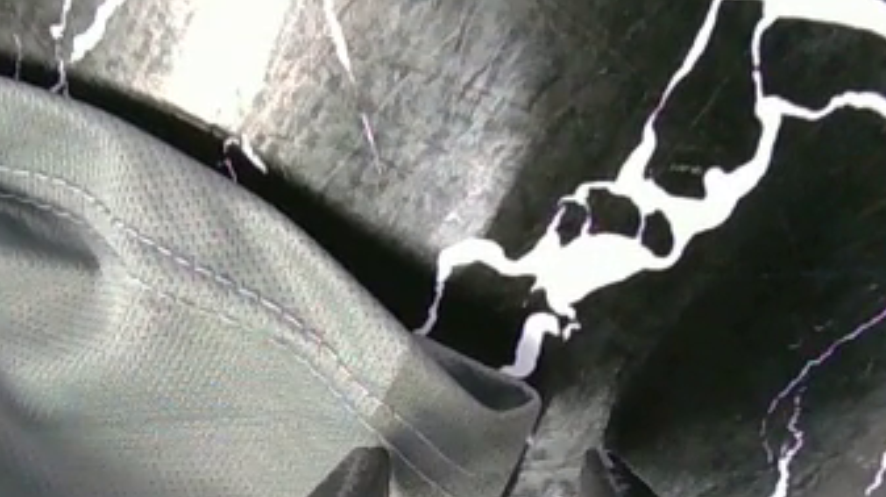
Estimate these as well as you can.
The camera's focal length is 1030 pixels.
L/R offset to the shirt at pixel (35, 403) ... 70 mm to the left
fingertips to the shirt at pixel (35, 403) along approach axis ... 14 mm
